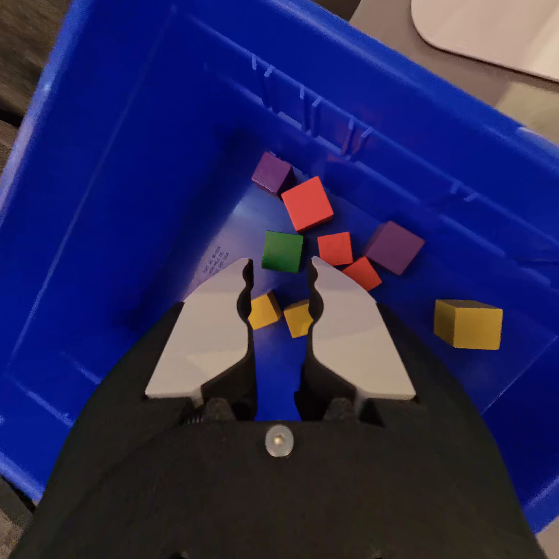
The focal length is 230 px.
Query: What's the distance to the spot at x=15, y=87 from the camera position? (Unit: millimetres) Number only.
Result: 1260
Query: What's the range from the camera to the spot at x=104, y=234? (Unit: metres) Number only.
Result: 0.131
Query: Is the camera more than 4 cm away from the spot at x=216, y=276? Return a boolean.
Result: True
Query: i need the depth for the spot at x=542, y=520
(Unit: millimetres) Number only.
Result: 122
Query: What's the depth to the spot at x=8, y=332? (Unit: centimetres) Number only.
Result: 11.8
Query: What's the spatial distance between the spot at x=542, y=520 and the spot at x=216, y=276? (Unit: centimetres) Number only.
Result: 20.9
